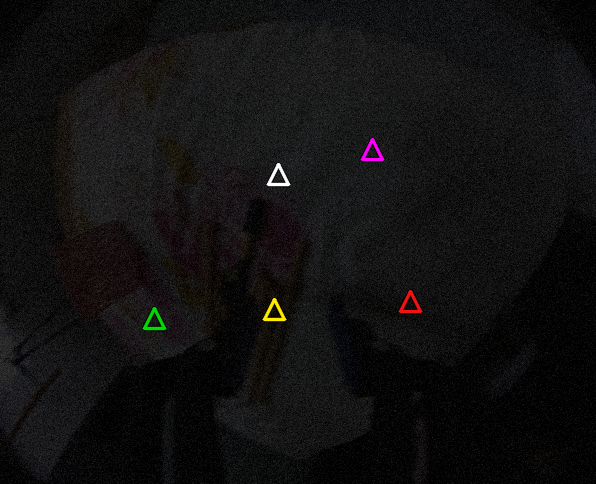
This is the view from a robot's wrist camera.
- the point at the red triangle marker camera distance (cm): 11.6
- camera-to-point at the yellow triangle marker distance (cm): 15.6
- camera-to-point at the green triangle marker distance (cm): 27.3
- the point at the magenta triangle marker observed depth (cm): 9.3
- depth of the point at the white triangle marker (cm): 11.9
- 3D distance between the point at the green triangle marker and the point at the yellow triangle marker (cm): 22.7
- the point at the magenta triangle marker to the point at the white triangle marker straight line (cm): 5.1
